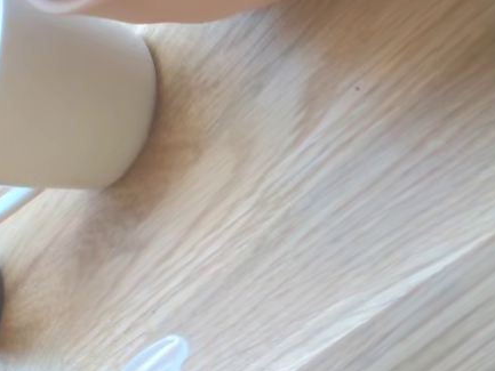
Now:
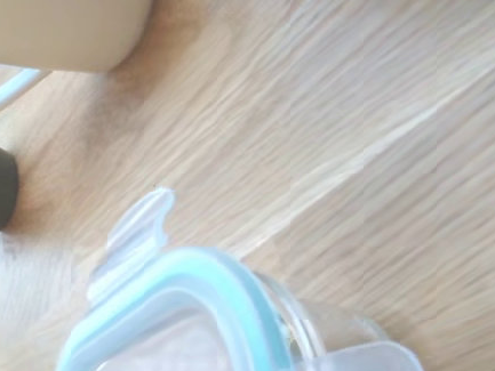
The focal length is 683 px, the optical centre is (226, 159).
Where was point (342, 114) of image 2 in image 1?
[358, 251]
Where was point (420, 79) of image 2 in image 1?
[440, 221]
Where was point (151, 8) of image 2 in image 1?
[150, 127]
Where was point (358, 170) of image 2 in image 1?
[378, 312]
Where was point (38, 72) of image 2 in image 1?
[31, 190]
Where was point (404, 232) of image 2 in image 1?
out of view
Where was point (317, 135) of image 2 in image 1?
[331, 271]
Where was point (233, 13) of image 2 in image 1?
[237, 138]
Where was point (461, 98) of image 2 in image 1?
[486, 245]
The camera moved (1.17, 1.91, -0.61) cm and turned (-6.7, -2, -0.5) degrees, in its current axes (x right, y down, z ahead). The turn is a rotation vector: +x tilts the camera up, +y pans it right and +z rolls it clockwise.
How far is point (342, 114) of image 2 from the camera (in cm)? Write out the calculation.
In image 1: (358, 251)
Lens distortion: small
With the camera's turn undone = (358, 251) rotated by (6.7, 2, 0.5) degrees = (381, 172)
Shift in y = 172 - 114 = 58 px
Pixels from centre = 172 - 159 = 13 px
Depth = (focal length × move down - pixels from centre × move ahead) / shift = (683 × 1.91 - 13 × (-0.61)) / 58 = (1304.53 - (-7.93)) / 58 = 1312.46 / 58 = 22.6 cm
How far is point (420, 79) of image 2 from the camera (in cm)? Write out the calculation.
In image 1: (440, 221)
Lens distortion: small
With the camera's turn undone = (440, 221) rotated by (6.7, 2, 0.5) degrees = (465, 143)
Shift in y = 143 - 79 = 64 px
Pixels from centre = 143 - 159 = -16 px
Depth = (focal length × move down - pixels from centre × move ahead) / shift = (683 × 1.91 - (-16) × (-0.61)) / 64 = (1304.53 - 9.76) / 64 = 1294.77 / 64 = 20.2 cm
